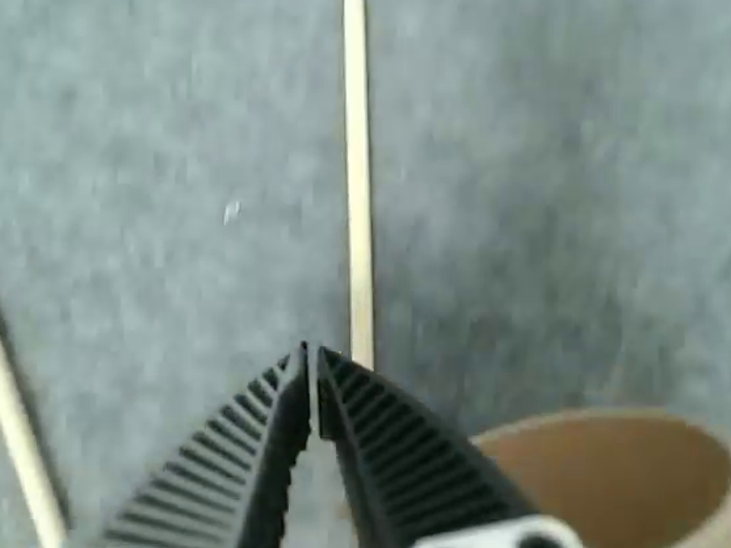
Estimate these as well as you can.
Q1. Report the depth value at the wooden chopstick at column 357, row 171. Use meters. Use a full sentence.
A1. The camera is separated from the wooden chopstick at column 357, row 171 by 0.180 metres.

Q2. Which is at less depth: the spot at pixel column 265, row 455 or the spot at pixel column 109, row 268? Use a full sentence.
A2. Measured from the camera, the closer of the spot at pixel column 265, row 455 and the spot at pixel column 109, row 268 is the spot at pixel column 265, row 455.

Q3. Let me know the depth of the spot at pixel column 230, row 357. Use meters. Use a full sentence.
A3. The spot at pixel column 230, row 357 sits 0.168 metres from the camera.

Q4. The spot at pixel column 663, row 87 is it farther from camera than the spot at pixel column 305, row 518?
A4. yes

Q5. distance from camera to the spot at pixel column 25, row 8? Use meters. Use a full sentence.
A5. The spot at pixel column 25, row 8 sits 0.185 metres from the camera.

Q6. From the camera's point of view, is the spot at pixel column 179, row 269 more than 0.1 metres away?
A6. yes

